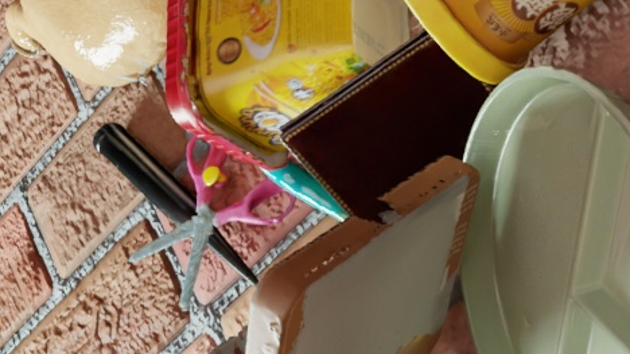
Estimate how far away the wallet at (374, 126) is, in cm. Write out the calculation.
Opposite edges: (317, 180), (465, 72)
Real span parallel to the image plane ≈ 10.6 cm
Span in pixels = √((465 - 317)² + (180 - 72)²) = 183 px
Focal length ≈ 1240 px
Distance = focal length × real span / span in pixels = 1240 × 10.6 / 183 = 71.8 cm
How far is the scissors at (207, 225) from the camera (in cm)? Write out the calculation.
Opposite edges: (270, 180), (183, 312)
Real span parallel to the image plane ≈ 10.7 cm
Span in pixels = √((270 - 183)² + (312 - 180)²) = 158 px
Distance = focal length × real span / span in pixels = 1240 × 10.7 / 158 = 84.0 cm
